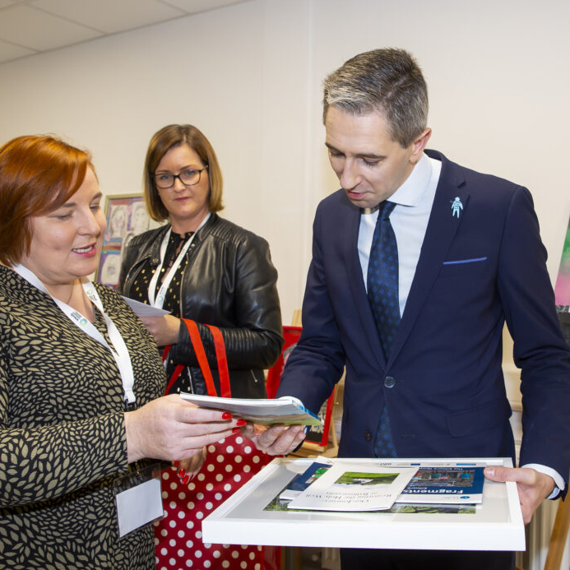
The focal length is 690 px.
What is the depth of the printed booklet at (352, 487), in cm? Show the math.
Opposite edges: (288, 506), (418, 467)
Real size ≈ 23.3 cm
Apparent size = sqrt((418 - 288)^2 + (506 - 467)^2) = 136 px
Depth = focal length * real size / apparent size = 690 * 23.3 / 136 = 118.2 cm
